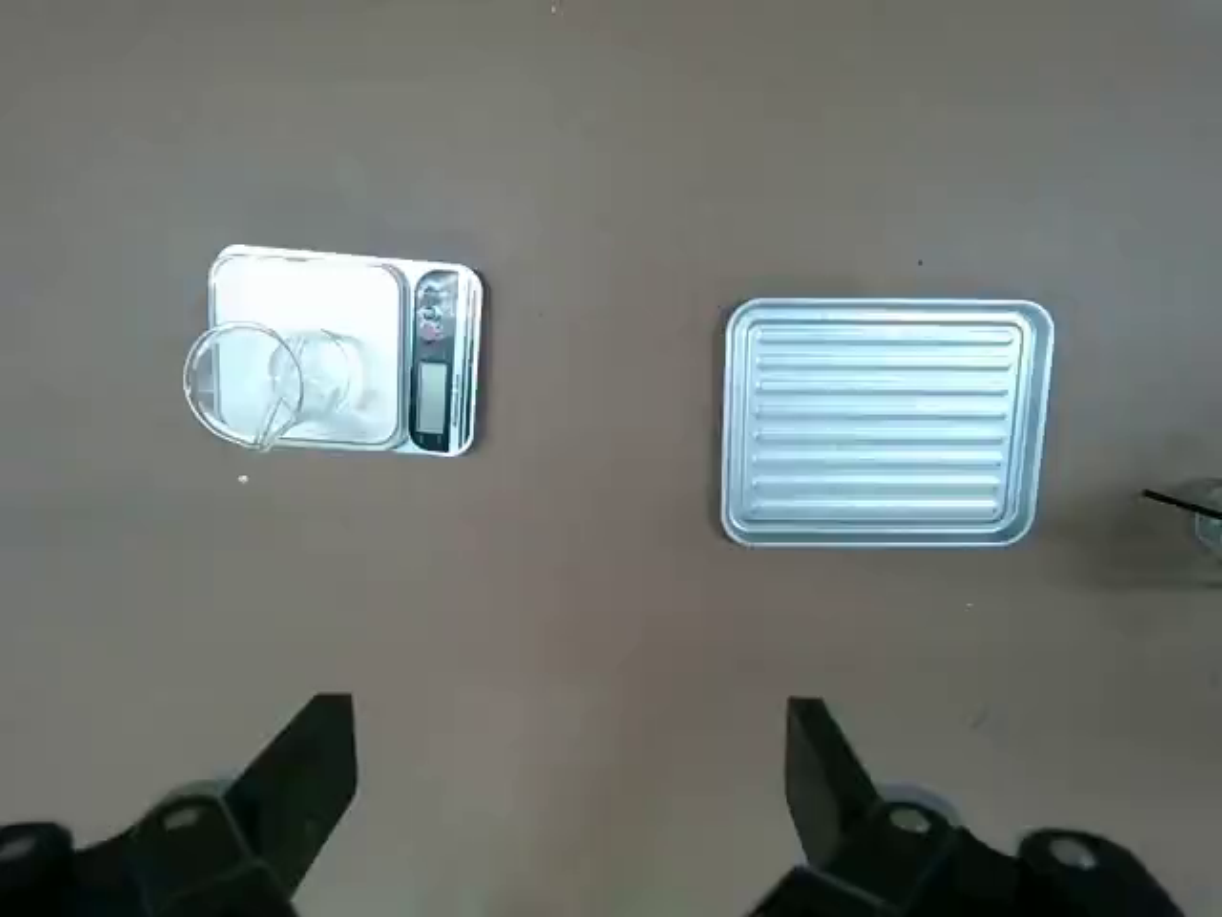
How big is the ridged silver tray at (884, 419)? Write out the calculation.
Real size ≈ 25.6 cm
Edge pixels: (724, 423), (1043, 423)
Apparent size = 1043 − 724 = 319 px
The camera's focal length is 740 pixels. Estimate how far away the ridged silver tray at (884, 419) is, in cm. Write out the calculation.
Distance = focal length × real size ÷ apparent size = 740 × 25.6 ÷ 319 = 59.4 cm
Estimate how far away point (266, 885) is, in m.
0.078
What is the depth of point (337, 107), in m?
0.554
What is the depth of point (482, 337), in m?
0.586
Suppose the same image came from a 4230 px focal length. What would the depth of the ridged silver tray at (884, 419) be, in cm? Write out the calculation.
Distance = focal length × real size ÷ apparent size = 4230 × 25.6 ÷ 319 = 339.5 cm
